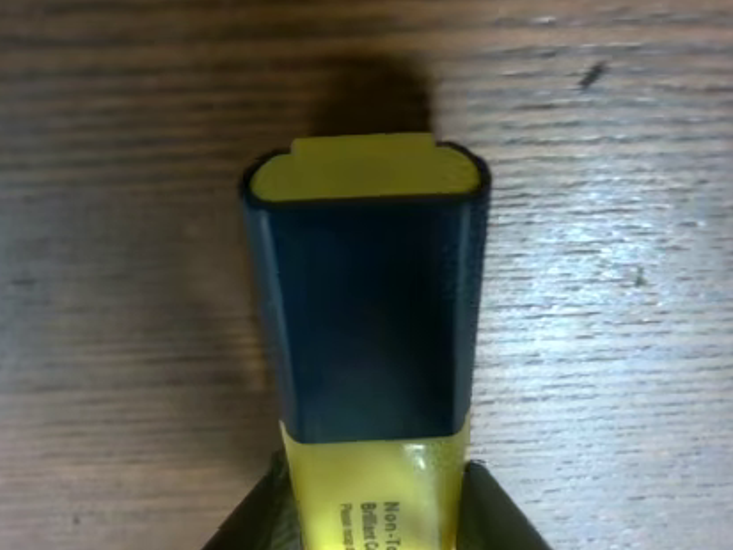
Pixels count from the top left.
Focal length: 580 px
Measured from the camera, the closer of point (457, 465) and point (185, 499) is point (457, 465).
The camera sees point (547, 311) at a depth of 0.081 m.
The camera sees point (714, 183) at a depth of 0.071 m.
The camera sees point (481, 125) at a depth of 0.065 m.
The actual distance between point (547, 311) and point (185, 499) is close to 0.071 m.
Between point (545, 302) and point (91, 504), the one closer to the camera is point (545, 302).
distance from point (91, 504) to point (457, 465) is roughly 0.069 m
